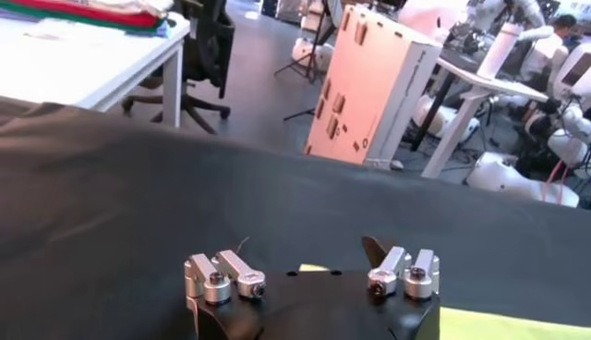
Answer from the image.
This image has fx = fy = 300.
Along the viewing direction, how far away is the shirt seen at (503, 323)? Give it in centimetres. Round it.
24cm.
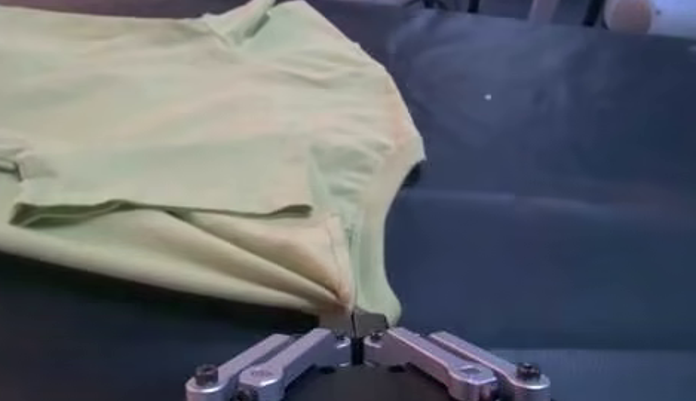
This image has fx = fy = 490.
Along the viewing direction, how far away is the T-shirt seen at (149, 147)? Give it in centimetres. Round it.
31cm.
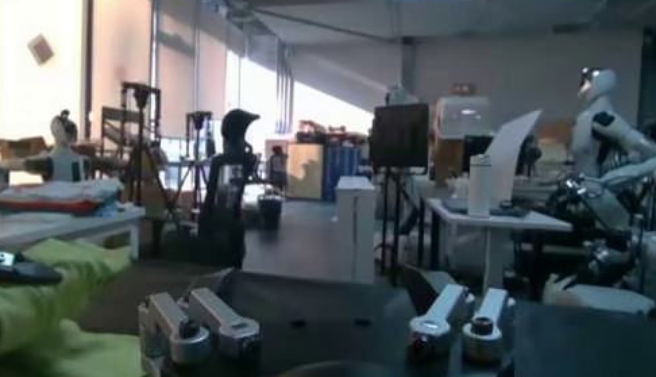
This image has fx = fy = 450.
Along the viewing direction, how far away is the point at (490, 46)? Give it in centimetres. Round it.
752cm.
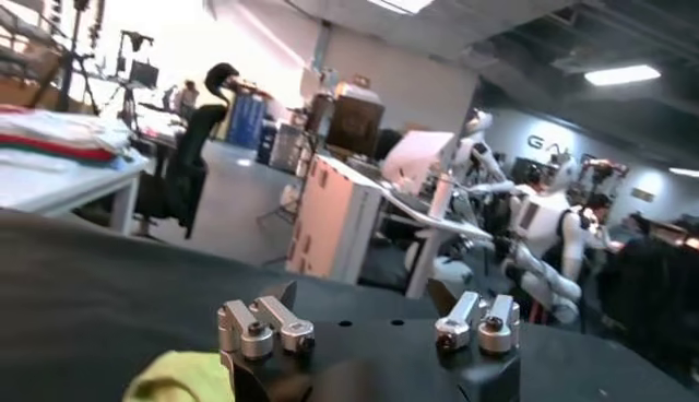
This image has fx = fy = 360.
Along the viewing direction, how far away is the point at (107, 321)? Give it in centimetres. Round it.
36cm.
